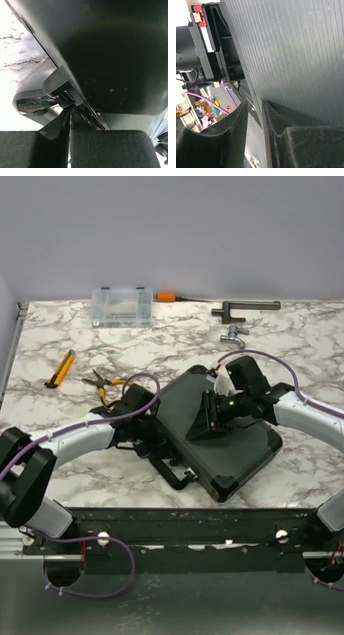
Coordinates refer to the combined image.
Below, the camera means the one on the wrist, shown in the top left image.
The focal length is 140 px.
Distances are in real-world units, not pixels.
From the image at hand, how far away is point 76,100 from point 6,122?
0.09m

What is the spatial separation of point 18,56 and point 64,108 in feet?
0.19

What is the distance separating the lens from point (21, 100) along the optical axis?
115mm

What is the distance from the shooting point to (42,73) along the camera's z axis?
0.13 m

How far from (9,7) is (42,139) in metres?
0.09

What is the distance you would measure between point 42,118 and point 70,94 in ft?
0.19

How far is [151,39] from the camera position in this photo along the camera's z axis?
0.04 metres

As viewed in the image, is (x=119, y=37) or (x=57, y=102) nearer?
(x=119, y=37)

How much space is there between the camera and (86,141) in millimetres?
32

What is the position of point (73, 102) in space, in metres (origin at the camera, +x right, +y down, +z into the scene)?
(-0.009, 0.016, 0.114)

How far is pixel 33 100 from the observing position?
0.11 m

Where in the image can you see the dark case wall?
(111, 52)

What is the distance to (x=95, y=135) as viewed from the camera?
0.03 meters

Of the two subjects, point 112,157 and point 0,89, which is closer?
point 112,157

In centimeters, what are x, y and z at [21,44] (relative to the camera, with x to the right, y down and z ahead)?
(-4.9, -3.0, 10.5)

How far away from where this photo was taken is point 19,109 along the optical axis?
12.3 centimetres

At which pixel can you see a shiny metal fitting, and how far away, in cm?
(33, 103), 11.5 cm

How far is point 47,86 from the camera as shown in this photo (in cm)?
9.8
